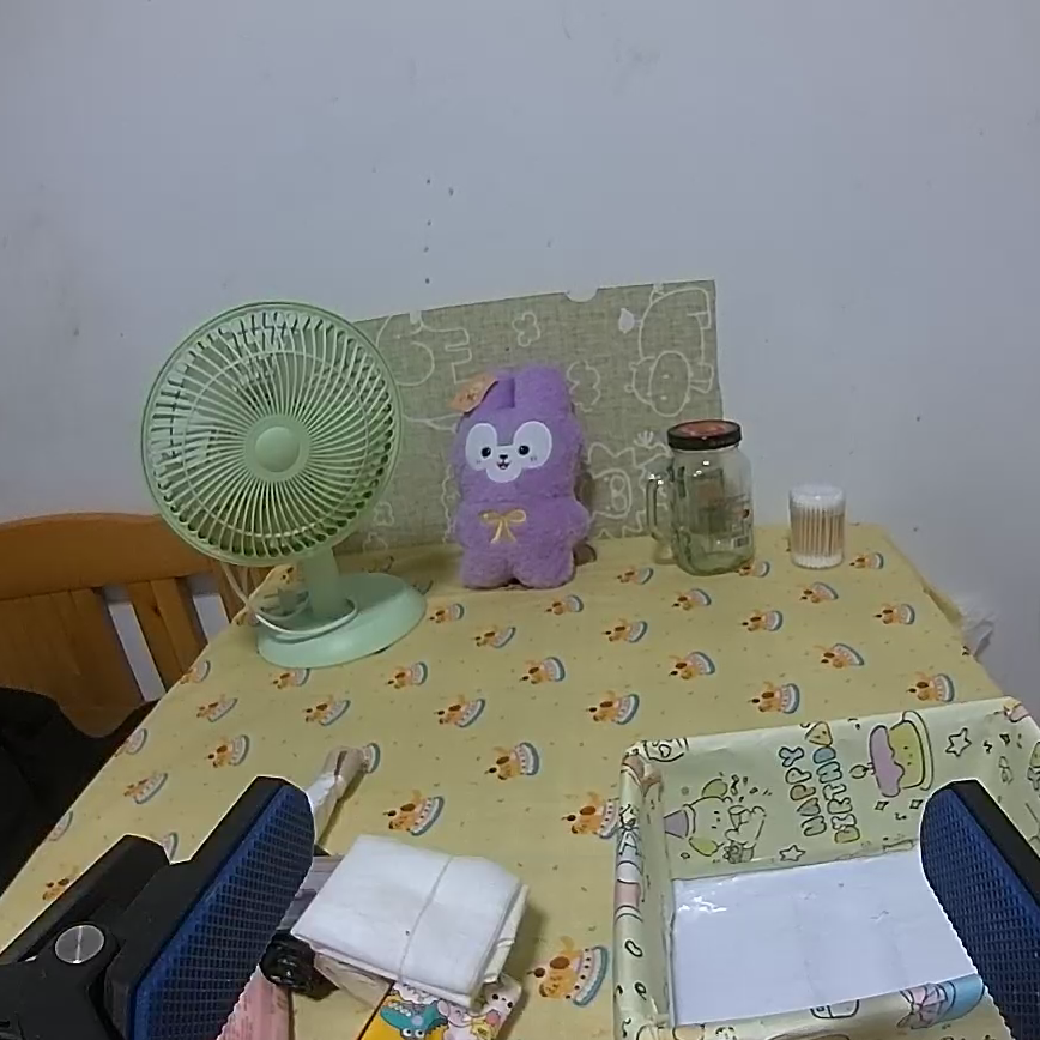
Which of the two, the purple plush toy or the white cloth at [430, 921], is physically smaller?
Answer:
The white cloth.
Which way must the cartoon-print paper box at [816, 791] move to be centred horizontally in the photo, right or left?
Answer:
Left.
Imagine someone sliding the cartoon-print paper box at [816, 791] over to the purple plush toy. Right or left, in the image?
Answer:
Left.
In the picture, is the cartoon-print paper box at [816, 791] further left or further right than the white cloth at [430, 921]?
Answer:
Right.
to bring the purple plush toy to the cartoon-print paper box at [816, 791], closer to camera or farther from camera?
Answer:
Closer.
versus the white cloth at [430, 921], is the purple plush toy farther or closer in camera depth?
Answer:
Farther.
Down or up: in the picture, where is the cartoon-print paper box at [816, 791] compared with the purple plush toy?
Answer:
Down.
